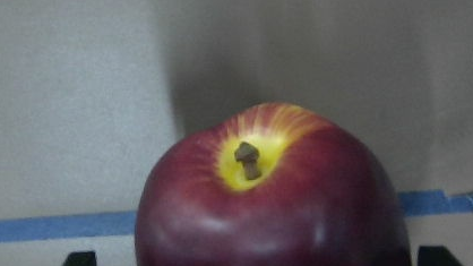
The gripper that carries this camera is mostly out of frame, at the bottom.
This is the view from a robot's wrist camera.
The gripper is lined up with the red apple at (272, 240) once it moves 0.1cm to the right and 2.3cm up.
